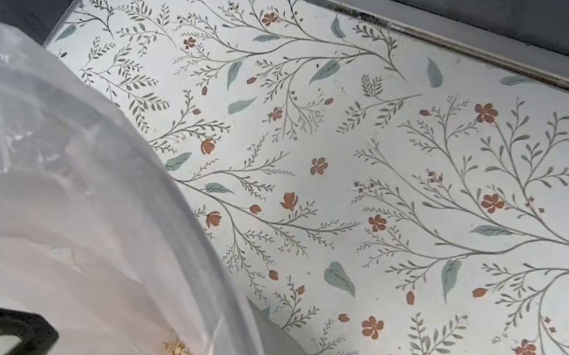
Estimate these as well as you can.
### How far is the spot at (194, 1) from me, looking through this camera (centimetres)? Roughly is fine. Leave out the unit.
54

### Checking: how far is the spot at (75, 58) from my camera right now (centimetres)? Roughly is fine. Leave out the unit.
56

### For the log: distance between the spot at (378, 234) and the spot at (75, 58) (centimetres)? Roughly is fine. Leave out the unit.
42

### Please tell me the depth of the spot at (378, 234) as seen from the camera. (in centimetres) Roughly is fine. Leave out the unit.
37

### Need to know the nearer one: the spot at (288, 306) or the spot at (38, 87).
spot at (38, 87)

### Which lies at the greater depth: the spot at (350, 175) or the spot at (266, 24)?
spot at (266, 24)

